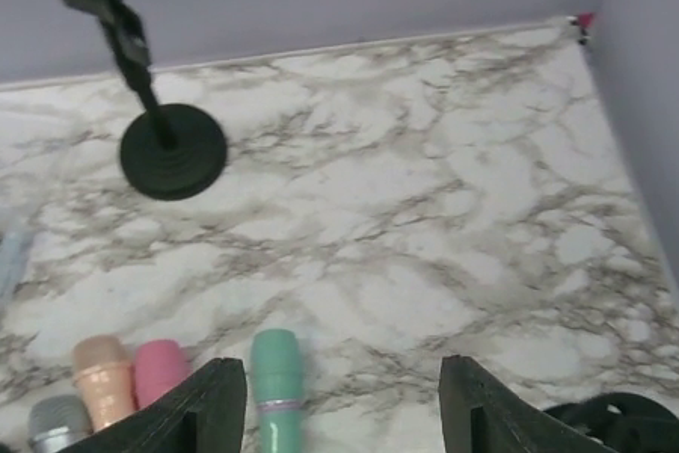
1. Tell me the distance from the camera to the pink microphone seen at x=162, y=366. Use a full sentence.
The estimated depth of the pink microphone seen at x=162, y=366 from the camera is 489 mm.
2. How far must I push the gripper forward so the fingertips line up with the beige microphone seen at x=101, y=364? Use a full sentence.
Depth-wise, along the approach, the beige microphone seen at x=101, y=364 lies in front of the fingers by 187 mm.
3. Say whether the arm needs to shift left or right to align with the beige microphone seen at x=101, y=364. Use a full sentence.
To center on the beige microphone seen at x=101, y=364, the arm must translate left.
